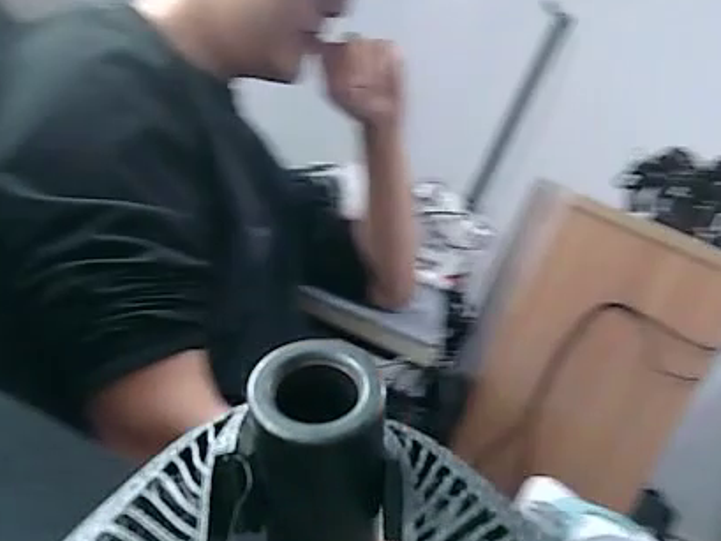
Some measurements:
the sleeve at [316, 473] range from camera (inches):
4.5
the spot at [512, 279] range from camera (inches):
48.8
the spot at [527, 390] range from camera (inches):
48.2
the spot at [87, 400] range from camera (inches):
20.6
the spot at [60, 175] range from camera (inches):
20.9
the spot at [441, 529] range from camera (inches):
4.0
